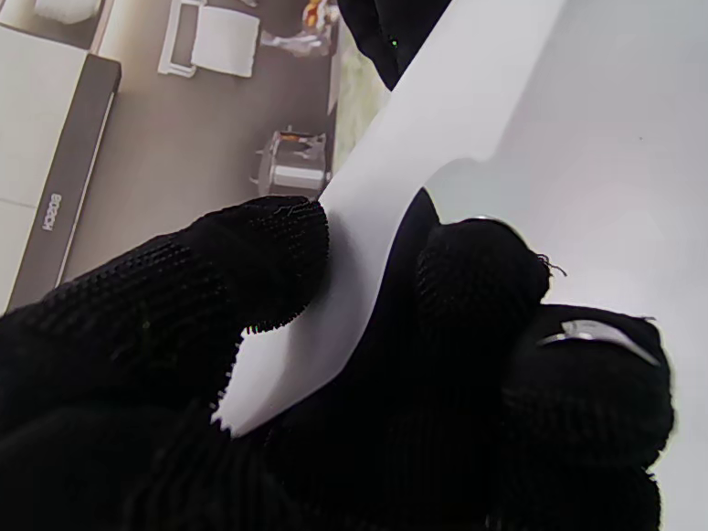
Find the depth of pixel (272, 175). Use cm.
67cm, roughly.
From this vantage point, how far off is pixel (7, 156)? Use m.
I'd say 0.56m.
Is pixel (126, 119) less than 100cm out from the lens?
yes
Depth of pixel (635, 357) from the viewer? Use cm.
Around 7cm.
